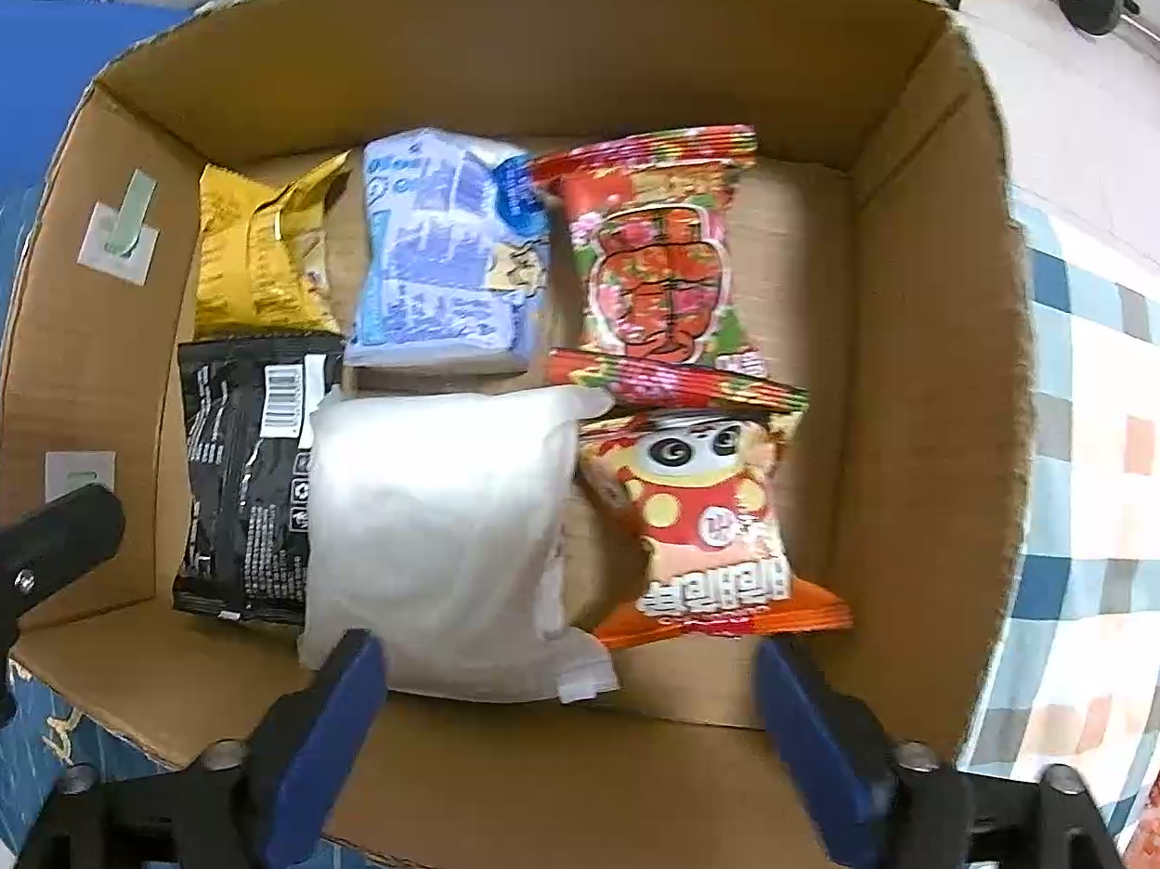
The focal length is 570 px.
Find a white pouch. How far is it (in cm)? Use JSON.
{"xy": [435, 498], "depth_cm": 16.0}
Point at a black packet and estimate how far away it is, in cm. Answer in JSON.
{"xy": [249, 394], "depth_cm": 20.5}
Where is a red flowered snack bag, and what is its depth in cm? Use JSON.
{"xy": [646, 201], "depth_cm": 16.8}
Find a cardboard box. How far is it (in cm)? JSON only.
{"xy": [874, 239], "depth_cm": 17.1}
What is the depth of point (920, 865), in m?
0.049
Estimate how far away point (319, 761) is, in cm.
7.7
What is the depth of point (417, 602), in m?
0.162
